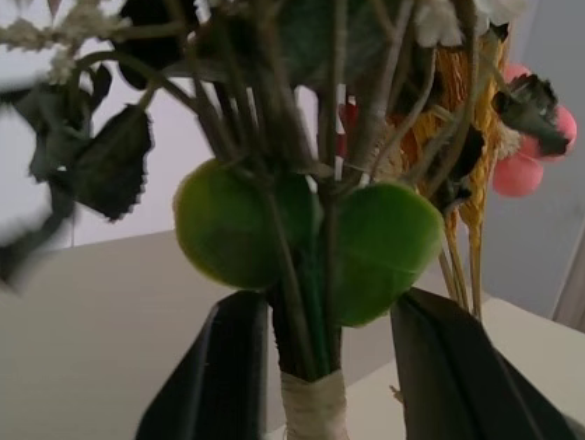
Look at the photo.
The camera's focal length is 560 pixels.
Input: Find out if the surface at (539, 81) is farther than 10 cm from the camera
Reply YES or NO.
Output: YES.
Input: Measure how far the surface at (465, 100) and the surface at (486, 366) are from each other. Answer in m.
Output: 0.074 m.
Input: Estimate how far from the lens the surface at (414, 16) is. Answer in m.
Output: 0.092 m.
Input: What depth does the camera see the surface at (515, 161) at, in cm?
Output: 20.2 cm.
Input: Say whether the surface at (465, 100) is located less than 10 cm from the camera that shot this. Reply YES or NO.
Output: NO.
